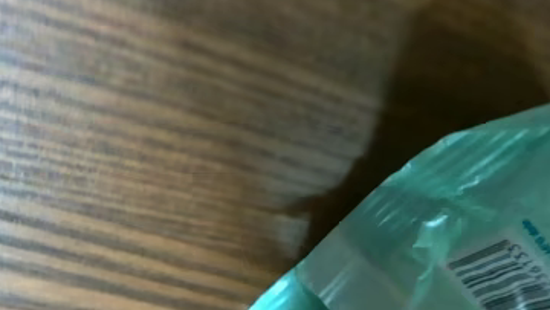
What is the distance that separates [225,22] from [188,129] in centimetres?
1.8

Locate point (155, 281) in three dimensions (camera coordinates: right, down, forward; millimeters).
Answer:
(-23, 24, 93)

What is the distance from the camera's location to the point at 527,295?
8.4 cm

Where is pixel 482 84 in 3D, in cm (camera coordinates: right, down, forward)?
(3.7, -1.2, 8.8)

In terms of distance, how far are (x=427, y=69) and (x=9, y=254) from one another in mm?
79

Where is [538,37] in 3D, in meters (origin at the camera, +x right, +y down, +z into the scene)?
(0.046, -0.020, 0.086)

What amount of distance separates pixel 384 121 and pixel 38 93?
5.6 centimetres

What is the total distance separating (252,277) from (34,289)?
0.132ft

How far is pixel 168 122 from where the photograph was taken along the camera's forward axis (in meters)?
0.081

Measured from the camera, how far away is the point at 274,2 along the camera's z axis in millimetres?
76

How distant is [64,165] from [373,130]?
0.052 meters

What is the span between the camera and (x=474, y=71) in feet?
0.285

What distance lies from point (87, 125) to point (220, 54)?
0.93 inches

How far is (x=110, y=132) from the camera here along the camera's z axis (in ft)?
0.263

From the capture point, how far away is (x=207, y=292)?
0.317 feet

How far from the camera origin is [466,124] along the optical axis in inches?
3.58

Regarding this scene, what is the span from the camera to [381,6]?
79mm

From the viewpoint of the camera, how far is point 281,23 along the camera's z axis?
0.078 meters
